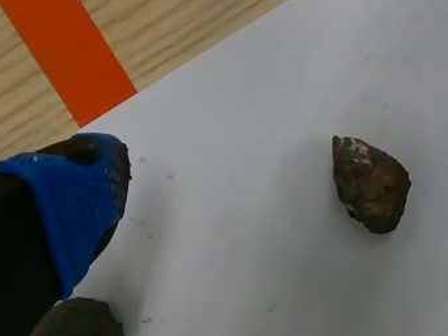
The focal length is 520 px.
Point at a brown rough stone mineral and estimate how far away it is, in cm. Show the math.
Pixel: (372, 183)
Endpoints: (372, 146), (372, 231)
Size in the image = 231 − 146 = 85 px
Physical size ≈ 2.2 cm
Depth = focal length × physical size ÷ size in the image = 520 × 2.2 ÷ 85 = 13.5 cm
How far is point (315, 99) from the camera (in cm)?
14.2
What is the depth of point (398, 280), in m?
0.152
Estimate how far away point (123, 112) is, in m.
0.144
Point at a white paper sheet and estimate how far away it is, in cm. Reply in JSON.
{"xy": [294, 335], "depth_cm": 15.6}
